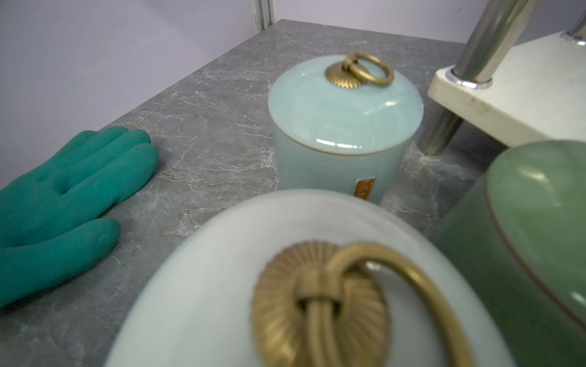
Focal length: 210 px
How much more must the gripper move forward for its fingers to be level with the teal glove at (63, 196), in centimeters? 7.3 centimeters
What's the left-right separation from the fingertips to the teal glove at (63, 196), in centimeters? 17.8 centimeters to the left
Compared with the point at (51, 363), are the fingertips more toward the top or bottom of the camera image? Top
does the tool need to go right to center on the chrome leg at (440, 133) Yes
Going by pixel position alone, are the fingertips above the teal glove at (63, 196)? No
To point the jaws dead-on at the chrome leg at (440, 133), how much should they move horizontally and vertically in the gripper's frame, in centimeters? 12.8 centimeters to the right; 4.1 centimeters up
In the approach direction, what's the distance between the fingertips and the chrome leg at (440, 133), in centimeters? 11.8 centimeters
